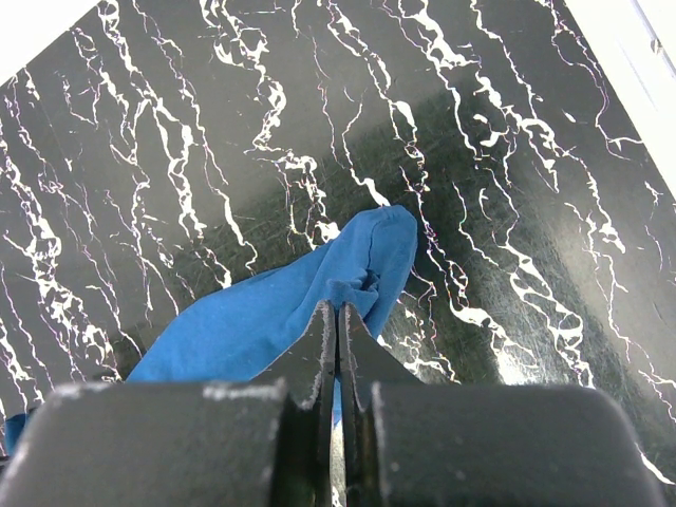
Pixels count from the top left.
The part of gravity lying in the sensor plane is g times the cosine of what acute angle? About 74°.
